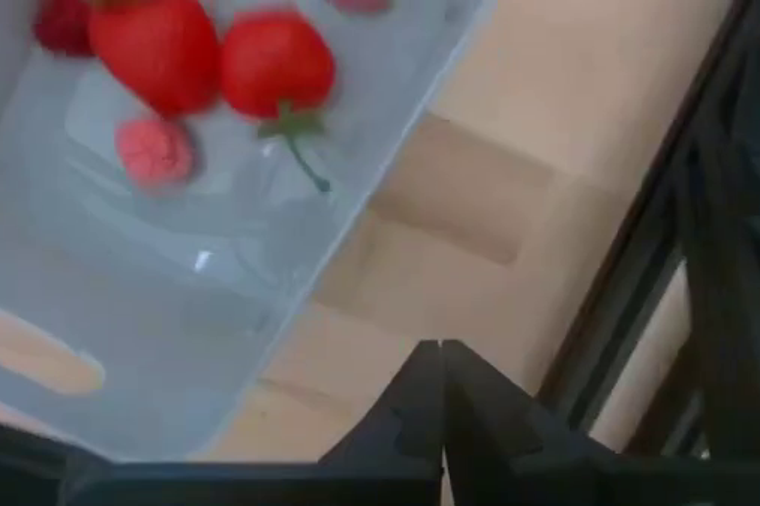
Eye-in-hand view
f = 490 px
Q: To grasp the pink berry located at (156, 150), what opening width is needed?
A: 27 mm
Q: What's the depth to the pink berry located at (156, 150)?
A: 190 mm
